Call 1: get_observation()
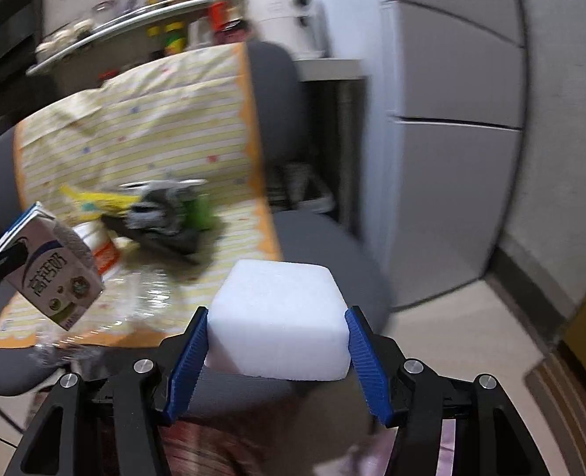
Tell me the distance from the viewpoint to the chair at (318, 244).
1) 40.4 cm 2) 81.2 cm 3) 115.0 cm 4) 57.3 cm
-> 1
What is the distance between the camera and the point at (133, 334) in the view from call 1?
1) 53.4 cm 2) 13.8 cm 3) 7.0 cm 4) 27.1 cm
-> 4
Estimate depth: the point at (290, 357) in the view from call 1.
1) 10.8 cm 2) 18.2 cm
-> 1
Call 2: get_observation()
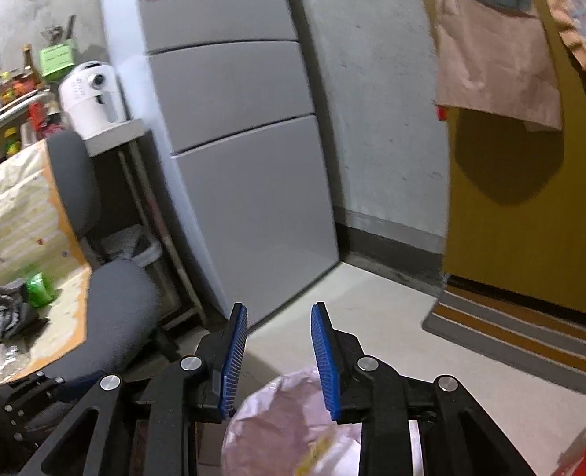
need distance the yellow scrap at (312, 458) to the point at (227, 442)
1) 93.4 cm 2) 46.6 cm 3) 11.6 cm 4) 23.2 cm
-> 4
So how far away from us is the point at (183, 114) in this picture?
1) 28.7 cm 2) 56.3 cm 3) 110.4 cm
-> 2
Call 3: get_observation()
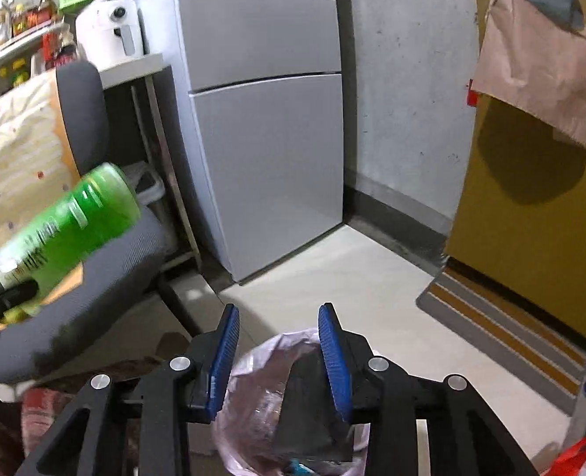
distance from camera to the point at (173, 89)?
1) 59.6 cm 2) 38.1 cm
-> 1
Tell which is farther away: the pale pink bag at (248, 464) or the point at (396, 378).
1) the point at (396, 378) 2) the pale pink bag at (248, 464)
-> 2
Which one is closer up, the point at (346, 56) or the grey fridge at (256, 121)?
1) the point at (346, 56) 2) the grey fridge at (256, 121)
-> 2
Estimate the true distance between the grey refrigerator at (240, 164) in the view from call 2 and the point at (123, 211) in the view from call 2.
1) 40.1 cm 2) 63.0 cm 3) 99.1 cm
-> 2
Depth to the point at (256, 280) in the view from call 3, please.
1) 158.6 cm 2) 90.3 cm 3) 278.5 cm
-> 2
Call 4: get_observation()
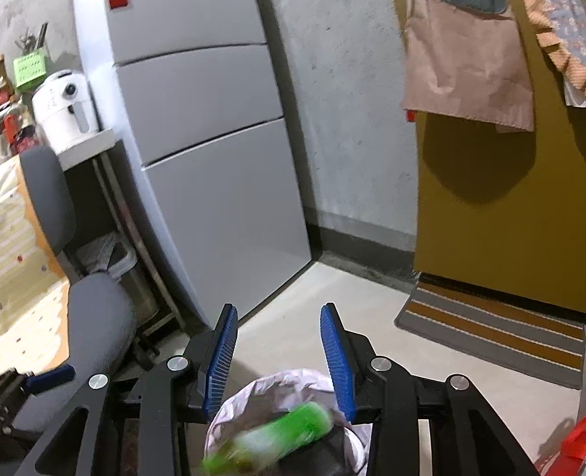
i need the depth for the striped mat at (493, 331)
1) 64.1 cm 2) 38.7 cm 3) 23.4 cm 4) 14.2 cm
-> 1
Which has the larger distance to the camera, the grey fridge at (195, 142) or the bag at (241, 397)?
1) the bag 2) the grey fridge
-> 2
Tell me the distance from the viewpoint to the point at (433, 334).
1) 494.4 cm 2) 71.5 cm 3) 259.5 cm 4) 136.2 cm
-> 2
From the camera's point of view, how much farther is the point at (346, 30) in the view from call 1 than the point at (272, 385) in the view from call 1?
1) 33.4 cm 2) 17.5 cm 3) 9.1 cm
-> 1
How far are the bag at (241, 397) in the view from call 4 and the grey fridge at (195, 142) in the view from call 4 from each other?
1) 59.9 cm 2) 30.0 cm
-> 1
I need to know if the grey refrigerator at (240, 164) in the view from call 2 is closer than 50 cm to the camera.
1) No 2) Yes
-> 1
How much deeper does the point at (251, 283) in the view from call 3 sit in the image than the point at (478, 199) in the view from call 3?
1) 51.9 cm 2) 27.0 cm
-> 2
